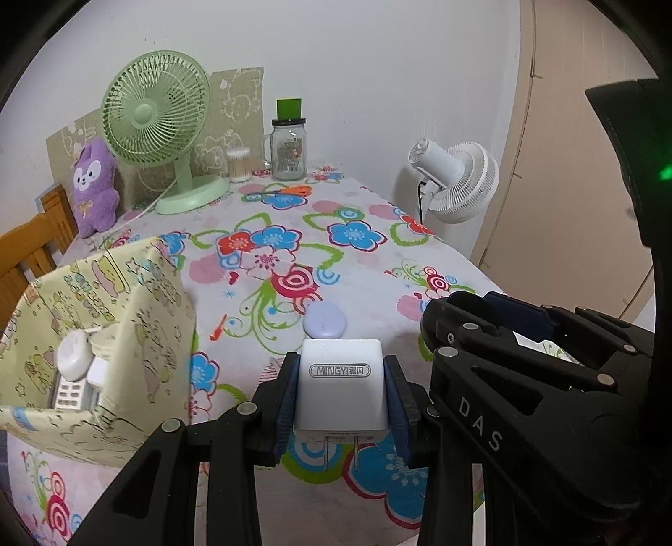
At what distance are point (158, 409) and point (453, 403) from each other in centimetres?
14.8

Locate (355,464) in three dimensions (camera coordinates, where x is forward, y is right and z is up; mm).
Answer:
(145, 11, -114)

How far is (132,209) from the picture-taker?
1.471 feet

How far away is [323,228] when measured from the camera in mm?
367

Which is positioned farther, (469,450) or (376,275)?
(376,275)

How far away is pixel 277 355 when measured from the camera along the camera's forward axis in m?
0.211

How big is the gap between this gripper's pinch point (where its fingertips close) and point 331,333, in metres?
0.096

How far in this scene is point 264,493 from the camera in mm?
127

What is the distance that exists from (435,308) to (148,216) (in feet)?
1.816

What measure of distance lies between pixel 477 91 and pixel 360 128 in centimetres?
56.0

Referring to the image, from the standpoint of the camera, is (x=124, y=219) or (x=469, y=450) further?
(x=124, y=219)

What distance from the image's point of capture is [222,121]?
471 millimetres

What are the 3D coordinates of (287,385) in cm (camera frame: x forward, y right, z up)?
(9.0, -1.9, -3.4)

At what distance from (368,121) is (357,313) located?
0.654 metres

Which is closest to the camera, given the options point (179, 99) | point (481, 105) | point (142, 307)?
point (142, 307)

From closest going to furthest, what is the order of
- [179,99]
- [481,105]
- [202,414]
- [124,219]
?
1. [202,414]
2. [179,99]
3. [124,219]
4. [481,105]

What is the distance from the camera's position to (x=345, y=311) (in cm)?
25.0

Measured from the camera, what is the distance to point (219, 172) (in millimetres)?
553

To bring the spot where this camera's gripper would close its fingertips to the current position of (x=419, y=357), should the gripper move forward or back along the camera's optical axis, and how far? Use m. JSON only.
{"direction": "forward", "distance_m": 0.085}

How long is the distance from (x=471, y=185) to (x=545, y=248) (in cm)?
58.8

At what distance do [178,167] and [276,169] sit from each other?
0.702 feet

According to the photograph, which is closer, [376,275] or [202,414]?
[202,414]

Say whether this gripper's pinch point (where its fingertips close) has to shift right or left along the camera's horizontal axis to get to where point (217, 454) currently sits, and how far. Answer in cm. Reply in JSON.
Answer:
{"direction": "left", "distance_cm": 3.1}

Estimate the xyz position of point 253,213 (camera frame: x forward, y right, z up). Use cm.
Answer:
(40.0, -14.1, 13.4)

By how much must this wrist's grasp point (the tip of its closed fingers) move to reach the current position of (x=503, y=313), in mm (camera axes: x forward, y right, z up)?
(1, 99, 23)

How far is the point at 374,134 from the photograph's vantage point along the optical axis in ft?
2.194

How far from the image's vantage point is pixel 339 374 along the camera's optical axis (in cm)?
10.8
